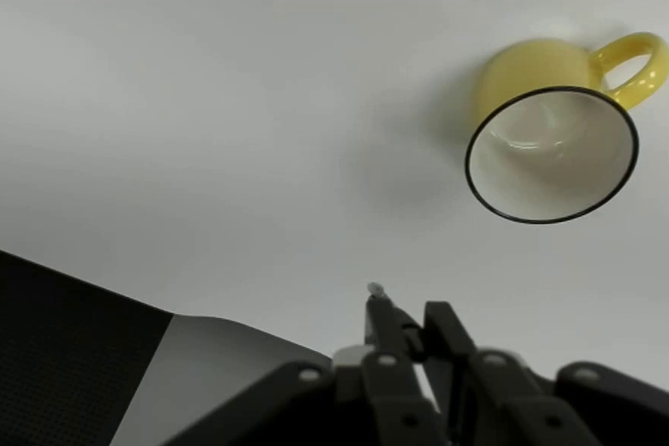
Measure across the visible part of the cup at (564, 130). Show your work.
True size ≈ 11.2 cm
Edges: (549, 223), (578, 46)
Size in pixels = √((578 - 549)² + (223 - 46)²) = 179 px
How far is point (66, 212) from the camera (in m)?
0.569
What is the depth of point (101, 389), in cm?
83.8
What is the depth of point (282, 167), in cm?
47.9
